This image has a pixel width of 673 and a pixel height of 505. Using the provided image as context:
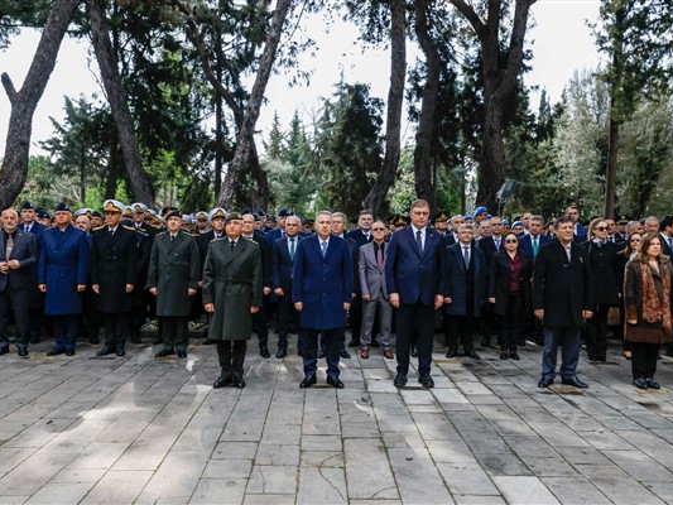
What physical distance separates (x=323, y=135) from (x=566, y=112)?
16794 millimetres

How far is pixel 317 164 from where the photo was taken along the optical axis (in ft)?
119

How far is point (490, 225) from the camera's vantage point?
956cm

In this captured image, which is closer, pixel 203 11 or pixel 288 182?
pixel 203 11

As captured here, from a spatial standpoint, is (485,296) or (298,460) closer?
(298,460)

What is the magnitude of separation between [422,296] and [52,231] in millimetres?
5459

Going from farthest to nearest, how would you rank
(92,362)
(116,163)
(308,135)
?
(308,135), (116,163), (92,362)

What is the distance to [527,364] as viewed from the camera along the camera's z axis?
825 cm

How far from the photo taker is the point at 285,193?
49.9 meters

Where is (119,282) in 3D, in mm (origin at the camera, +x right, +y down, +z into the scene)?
(-3096, 423, 8269)

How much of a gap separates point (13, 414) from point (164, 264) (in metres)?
2.89

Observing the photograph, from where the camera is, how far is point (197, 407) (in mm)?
5856

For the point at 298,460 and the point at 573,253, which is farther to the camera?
the point at 573,253

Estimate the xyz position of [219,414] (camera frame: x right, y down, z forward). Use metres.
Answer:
(-1.13, 1.56, 5.60)

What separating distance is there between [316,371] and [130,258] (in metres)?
3.40

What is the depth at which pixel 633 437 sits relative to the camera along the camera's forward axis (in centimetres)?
511

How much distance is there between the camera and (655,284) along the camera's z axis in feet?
23.0

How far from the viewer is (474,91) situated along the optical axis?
74.8ft

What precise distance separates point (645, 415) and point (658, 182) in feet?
105

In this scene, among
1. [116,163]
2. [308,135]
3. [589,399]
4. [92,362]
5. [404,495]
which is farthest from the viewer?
[308,135]

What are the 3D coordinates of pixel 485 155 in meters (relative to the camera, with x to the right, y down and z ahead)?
(4.07, -2.64, 16.00)

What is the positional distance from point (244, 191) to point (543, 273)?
17.1m

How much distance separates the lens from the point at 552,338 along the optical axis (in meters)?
6.92
